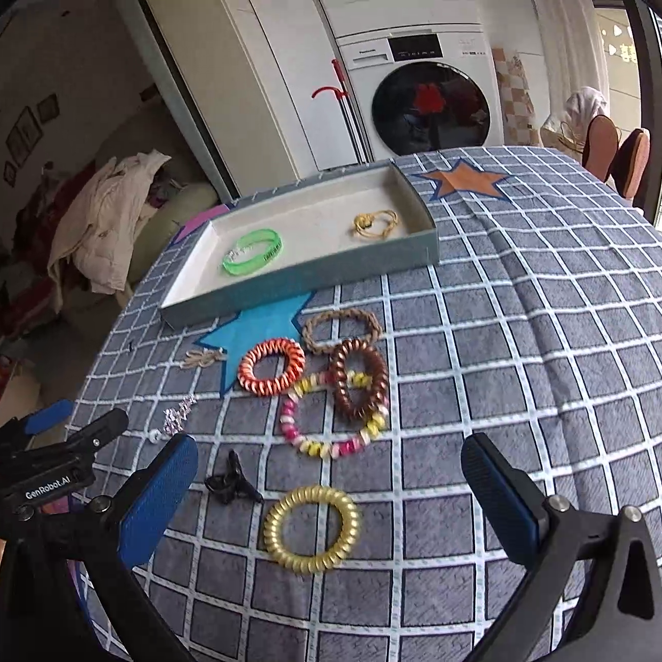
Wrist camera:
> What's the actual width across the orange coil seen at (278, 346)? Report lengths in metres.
roughly 0.054 m
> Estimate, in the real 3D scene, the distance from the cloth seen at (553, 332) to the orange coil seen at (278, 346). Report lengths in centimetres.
approx 21.0 cm
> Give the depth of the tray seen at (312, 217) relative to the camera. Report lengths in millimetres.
It's roughly 391 mm from the lens.
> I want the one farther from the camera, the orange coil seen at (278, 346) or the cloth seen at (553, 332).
The orange coil is the more distant one.
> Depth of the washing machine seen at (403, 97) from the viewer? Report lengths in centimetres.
It's 92.2 cm away.
